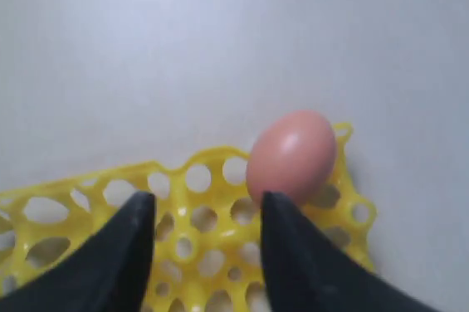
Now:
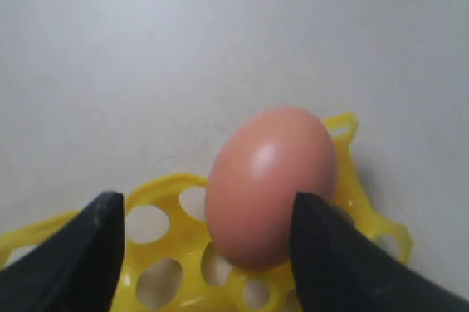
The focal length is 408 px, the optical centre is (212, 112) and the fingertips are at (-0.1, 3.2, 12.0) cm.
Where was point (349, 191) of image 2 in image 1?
[340, 174]
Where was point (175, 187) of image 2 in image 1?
[221, 155]
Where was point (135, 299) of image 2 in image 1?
[189, 224]
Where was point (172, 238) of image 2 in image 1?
[210, 193]
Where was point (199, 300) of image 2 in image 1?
[234, 232]
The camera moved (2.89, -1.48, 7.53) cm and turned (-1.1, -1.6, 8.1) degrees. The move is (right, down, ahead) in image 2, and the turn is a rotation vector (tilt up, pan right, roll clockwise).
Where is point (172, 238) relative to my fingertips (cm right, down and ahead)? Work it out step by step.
Match in image 1: (210, 193)
Lens distortion: small
Corrected for the turn = (210, 193) rotated by (1.1, 1.6, -8.1) degrees = (232, 184)
Parallax in x = 232 − 172 = 60 px
Pixels from centre = 232 − 212 = 20 px
Depth = (focal length × move right − pixels from centre × move ahead) ÷ parallax = (408 × 2.89 − 20 × 7.53) ÷ 60 = (1179.12 − 150.6) ÷ 60 = 1028.52 ÷ 60 = 17.1 cm
Right of the camera = (x − centre x) × depth ÷ focal length = (172 − 212) × 17.1 ÷ 408 = -1.7 cm
Down from the camera = (y − centre y) × depth ÷ focal length = (238 − 112) × 17.1 ÷ 408 = 5.3 cm
Offset = (right, down, depth) − fingertips = (-1.7, 5.3, 17.1) − (-0.1, 3.2, 12.0) = (-1.6, 2.1, 5.1) cm
Between the fingers? no
